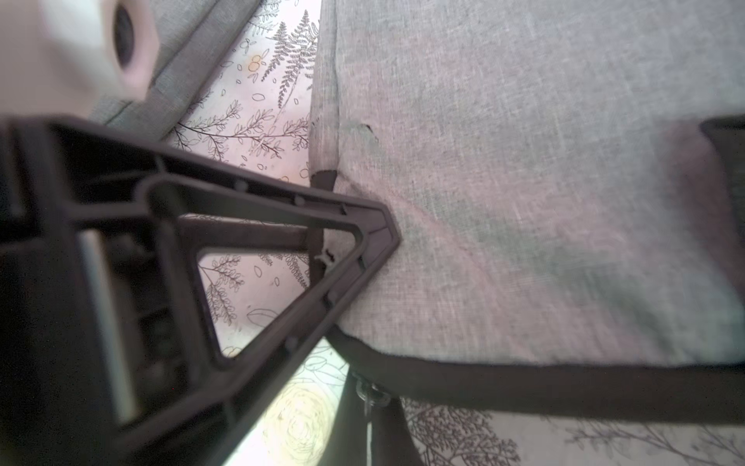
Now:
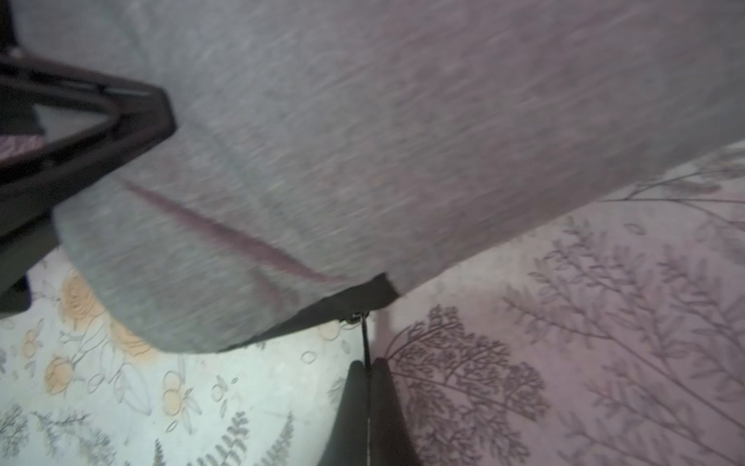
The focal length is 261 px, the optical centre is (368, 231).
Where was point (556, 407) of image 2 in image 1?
out of view
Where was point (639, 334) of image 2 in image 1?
out of view
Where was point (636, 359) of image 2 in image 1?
out of view
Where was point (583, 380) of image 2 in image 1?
out of view
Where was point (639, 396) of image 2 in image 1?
out of view
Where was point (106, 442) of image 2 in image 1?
out of view
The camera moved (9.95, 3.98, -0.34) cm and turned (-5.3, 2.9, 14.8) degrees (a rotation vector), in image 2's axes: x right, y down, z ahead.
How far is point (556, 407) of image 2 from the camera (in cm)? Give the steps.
Same point in image 1: out of view, so can't triangulate
Depth: about 8.8 cm
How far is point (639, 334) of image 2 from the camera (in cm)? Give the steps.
Same point in image 1: out of view, so can't triangulate
Depth: about 8.5 cm
